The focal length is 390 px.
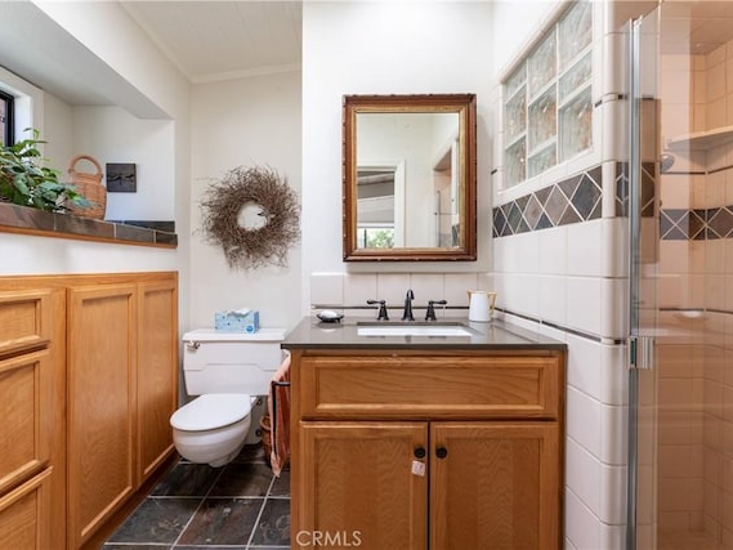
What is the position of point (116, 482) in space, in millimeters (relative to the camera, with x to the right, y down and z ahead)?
(-1046, 866, 1588)

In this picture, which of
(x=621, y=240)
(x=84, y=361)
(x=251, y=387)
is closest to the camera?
(x=621, y=240)

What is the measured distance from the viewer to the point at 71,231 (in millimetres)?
1366

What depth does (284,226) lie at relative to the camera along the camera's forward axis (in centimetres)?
231

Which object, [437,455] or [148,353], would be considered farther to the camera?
[148,353]

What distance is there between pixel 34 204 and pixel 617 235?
1799 mm

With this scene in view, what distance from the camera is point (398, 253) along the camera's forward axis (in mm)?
1769

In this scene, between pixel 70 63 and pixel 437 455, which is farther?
pixel 70 63

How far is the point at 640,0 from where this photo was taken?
99 cm

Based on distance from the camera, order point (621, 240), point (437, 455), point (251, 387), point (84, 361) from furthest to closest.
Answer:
point (251, 387) > point (84, 361) > point (437, 455) > point (621, 240)

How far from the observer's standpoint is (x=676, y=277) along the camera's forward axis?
973mm

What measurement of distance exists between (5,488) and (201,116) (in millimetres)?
2044

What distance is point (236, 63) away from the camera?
2.25 meters

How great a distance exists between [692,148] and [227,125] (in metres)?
2.24

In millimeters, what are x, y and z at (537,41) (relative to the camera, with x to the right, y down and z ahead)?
(593, -810, 1375)

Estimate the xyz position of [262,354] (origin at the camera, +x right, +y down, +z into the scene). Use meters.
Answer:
(-0.56, 0.43, 2.07)

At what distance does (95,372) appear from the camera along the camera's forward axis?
147 centimetres

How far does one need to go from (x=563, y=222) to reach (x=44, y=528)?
1.91 m

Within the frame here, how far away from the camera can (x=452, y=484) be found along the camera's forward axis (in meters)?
1.20

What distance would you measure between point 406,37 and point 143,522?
2446mm

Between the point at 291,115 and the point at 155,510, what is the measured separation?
2200 mm

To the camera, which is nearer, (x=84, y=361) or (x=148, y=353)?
(x=84, y=361)

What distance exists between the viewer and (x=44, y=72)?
1954 millimetres
